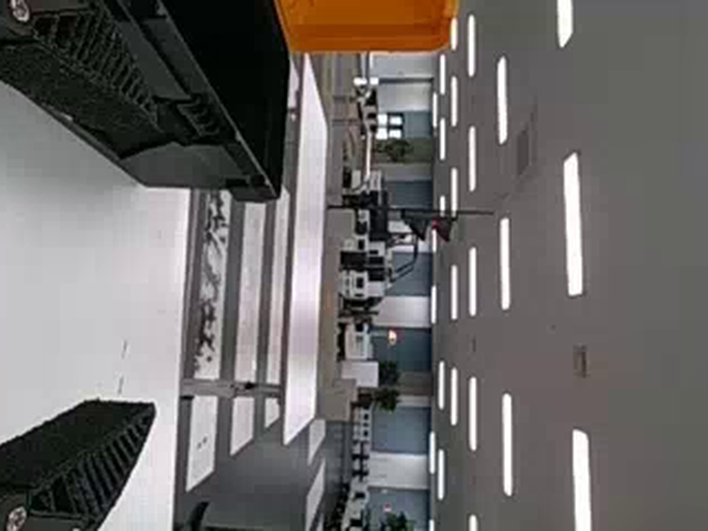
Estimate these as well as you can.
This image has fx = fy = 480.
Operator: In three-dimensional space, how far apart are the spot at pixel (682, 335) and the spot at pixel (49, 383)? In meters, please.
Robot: roughly 3.254 meters
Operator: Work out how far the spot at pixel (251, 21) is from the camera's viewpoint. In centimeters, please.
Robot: roughly 47.3 centimeters
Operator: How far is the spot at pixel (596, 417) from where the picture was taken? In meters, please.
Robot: roughly 3.878 meters
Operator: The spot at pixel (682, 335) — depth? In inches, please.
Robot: roughly 110.8 inches
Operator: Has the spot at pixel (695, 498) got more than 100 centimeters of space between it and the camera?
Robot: yep
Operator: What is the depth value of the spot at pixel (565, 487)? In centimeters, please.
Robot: roughly 443.6 centimeters
